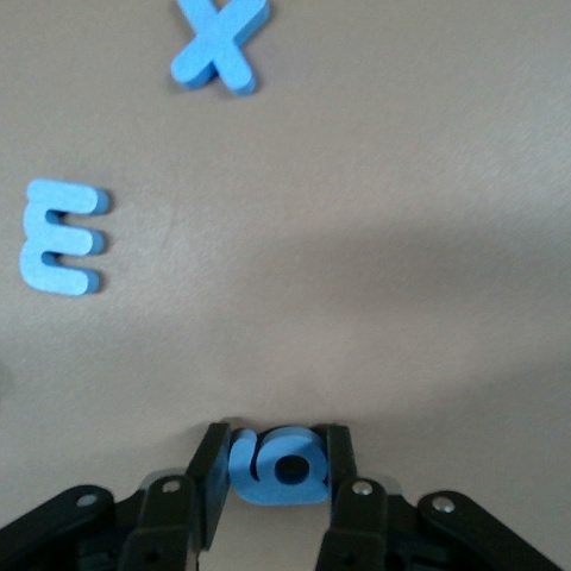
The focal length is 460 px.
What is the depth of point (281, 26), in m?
0.152
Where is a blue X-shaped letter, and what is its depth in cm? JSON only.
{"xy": [214, 52], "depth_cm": 14.6}
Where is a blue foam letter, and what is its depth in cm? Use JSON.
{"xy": [50, 238], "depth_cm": 15.1}
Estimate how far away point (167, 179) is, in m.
0.156
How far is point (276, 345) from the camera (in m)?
0.159
